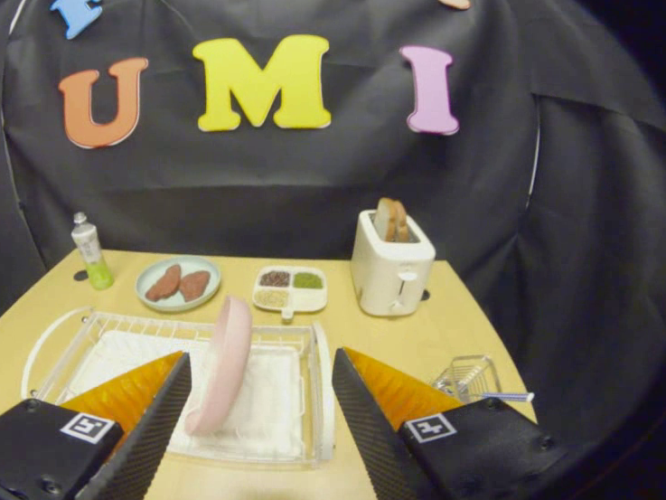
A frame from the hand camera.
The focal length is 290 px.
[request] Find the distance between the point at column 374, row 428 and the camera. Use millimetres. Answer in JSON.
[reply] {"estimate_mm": 81}
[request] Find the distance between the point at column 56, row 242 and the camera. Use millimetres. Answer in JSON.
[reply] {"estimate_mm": 682}
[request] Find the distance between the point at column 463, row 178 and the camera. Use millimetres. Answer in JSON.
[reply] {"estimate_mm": 828}
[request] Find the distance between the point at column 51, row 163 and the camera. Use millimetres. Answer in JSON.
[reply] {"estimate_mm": 548}
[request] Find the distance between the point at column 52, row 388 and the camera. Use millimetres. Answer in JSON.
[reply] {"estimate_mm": 243}
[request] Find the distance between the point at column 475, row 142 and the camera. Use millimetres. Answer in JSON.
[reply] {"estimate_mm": 776}
